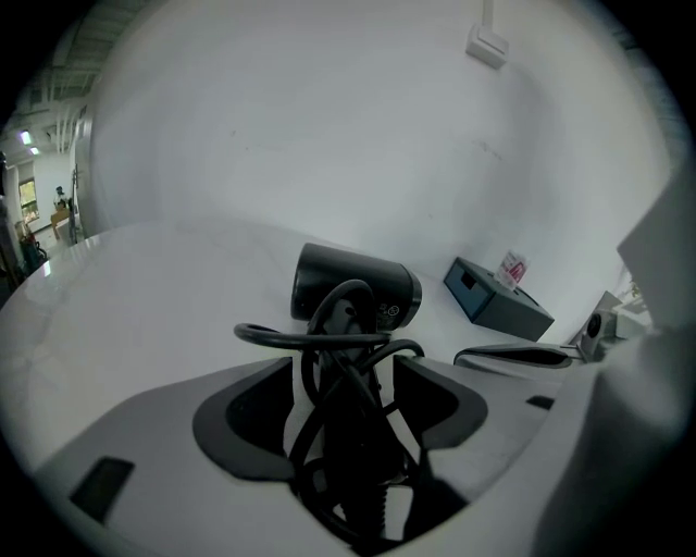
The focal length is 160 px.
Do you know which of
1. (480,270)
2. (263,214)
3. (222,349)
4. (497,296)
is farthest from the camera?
(263,214)

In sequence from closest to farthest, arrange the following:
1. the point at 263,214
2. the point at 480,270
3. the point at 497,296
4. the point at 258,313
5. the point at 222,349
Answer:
the point at 222,349 < the point at 258,313 < the point at 497,296 < the point at 480,270 < the point at 263,214

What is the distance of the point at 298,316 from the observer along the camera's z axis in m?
0.135

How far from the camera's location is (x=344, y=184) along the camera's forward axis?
0.304 m

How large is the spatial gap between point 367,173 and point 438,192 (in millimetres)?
149

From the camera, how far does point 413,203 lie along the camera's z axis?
30.3 cm

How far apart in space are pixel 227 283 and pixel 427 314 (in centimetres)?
27.7

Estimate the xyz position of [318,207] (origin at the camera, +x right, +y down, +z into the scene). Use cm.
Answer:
(-6.4, -15.2, 33.1)

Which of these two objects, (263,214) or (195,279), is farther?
(263,214)

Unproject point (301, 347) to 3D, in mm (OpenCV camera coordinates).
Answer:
(-24, 36, 80)

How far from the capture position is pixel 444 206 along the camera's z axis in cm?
29.5

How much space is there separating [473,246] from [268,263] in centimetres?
42.1

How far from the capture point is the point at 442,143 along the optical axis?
24.0 centimetres

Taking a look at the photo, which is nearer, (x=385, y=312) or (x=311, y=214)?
(x=385, y=312)

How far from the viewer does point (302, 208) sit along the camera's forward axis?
13.19 inches

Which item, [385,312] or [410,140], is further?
[410,140]

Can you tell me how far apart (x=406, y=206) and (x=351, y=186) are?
117mm

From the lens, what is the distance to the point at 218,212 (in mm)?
360

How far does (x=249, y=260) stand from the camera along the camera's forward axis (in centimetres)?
22.9

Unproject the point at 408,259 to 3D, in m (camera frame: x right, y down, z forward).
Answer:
(0.136, -0.043, 0.356)

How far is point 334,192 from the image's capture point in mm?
313

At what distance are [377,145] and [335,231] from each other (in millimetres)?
195

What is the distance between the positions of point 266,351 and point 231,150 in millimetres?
455
